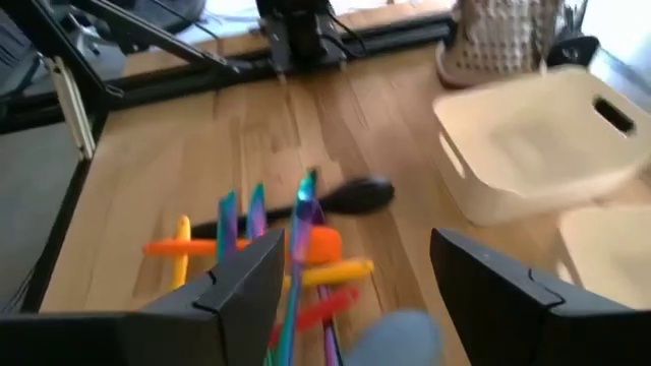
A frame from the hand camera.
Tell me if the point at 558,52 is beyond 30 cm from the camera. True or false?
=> true
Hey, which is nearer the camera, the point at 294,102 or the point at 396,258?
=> the point at 396,258
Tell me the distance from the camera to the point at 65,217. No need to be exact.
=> 43 cm
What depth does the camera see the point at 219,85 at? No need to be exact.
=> 57 cm
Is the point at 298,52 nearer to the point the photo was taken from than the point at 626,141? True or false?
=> false
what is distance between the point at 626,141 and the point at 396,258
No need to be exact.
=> 28 cm
